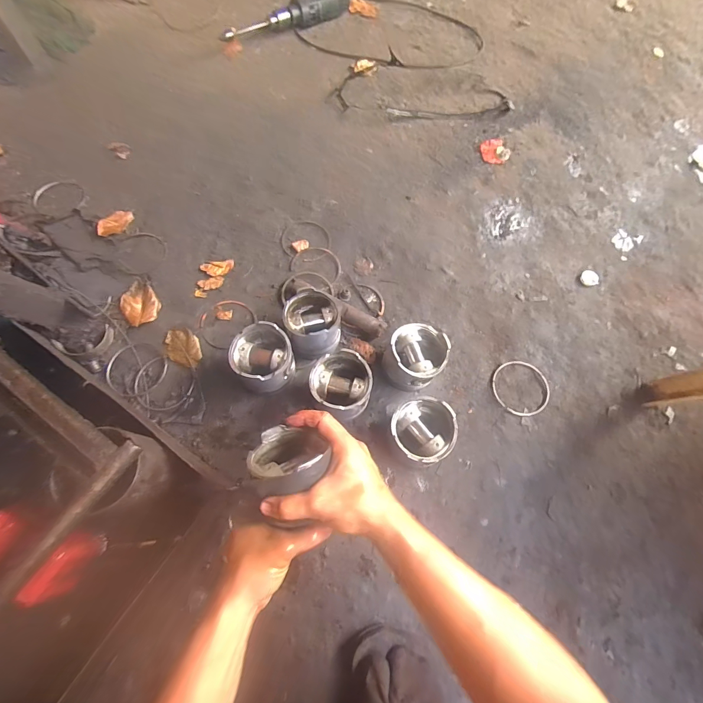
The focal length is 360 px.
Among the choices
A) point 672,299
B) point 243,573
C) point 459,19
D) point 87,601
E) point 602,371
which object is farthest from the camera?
point 459,19

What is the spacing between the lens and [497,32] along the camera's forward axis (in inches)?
39.60

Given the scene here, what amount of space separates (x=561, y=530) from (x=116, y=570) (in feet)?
2.124

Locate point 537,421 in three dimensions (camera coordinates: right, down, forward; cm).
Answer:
(31.5, 11.9, 60.8)

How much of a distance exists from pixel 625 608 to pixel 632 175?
0.867m

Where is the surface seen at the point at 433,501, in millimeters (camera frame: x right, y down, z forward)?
(126, 230, 550)

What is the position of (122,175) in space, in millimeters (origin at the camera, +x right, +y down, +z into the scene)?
(-483, -371, 756)

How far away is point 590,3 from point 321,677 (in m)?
1.787

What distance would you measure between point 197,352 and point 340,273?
309 mm

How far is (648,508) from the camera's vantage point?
56.2cm

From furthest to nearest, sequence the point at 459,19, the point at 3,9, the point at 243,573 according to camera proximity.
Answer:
1. the point at 459,19
2. the point at 3,9
3. the point at 243,573

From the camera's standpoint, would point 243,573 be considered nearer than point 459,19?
Yes

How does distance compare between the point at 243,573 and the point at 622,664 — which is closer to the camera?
the point at 243,573

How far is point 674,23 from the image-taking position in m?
1.054

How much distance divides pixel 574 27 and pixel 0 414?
5.428 ft

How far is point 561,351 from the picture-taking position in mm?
655

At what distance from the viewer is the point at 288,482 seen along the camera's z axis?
1.167ft

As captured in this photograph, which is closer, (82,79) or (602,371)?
(602,371)

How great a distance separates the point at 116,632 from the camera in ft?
1.527

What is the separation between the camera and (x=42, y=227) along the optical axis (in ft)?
2.169

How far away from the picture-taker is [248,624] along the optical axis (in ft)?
1.120

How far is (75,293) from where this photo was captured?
62.9cm

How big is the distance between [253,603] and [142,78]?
111.2 centimetres
